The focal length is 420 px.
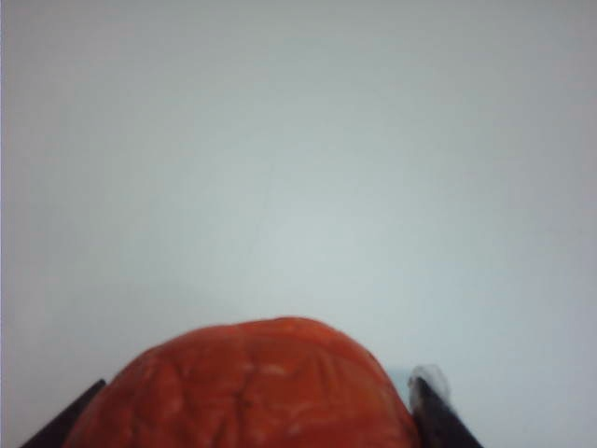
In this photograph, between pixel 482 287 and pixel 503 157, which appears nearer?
pixel 482 287

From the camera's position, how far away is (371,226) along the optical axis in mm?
175

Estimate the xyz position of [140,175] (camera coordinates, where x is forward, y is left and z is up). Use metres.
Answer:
(0.196, 0.075, 0.022)

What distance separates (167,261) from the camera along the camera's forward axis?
0.552 ft

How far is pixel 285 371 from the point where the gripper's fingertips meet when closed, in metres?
0.017

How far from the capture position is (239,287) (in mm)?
161

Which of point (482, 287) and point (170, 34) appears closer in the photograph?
point (482, 287)

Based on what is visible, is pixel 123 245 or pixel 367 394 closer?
pixel 367 394

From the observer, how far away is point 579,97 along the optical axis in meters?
0.219

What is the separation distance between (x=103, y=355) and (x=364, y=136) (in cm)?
14.5

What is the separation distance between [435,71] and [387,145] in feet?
0.215

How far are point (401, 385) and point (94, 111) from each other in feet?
0.656

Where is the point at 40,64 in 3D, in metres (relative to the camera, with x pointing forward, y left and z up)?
(0.252, 0.156, 0.093)

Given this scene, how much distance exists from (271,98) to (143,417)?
0.598ft

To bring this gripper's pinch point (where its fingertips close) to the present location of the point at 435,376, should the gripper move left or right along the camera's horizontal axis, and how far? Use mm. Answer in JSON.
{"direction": "right", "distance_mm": 52}

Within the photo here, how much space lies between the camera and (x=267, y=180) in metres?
0.192

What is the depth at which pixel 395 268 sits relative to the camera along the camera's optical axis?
0.536ft

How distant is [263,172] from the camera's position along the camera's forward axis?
0.640ft

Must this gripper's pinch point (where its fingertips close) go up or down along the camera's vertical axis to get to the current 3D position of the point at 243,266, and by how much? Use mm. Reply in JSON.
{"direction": "up", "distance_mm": 20}

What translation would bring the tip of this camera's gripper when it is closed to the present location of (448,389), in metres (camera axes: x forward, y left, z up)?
(0.041, -0.055, -0.016)

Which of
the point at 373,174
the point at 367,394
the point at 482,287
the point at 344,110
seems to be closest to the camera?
the point at 367,394

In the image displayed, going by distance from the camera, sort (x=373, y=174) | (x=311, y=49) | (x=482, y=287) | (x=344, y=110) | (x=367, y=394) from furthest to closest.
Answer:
1. (x=311, y=49)
2. (x=344, y=110)
3. (x=373, y=174)
4. (x=482, y=287)
5. (x=367, y=394)

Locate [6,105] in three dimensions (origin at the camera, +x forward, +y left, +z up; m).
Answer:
(0.230, 0.161, 0.063)

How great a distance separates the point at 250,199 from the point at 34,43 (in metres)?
0.195

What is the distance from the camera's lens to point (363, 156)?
0.199 meters

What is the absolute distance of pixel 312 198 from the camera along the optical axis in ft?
0.607

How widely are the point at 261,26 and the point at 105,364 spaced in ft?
0.706
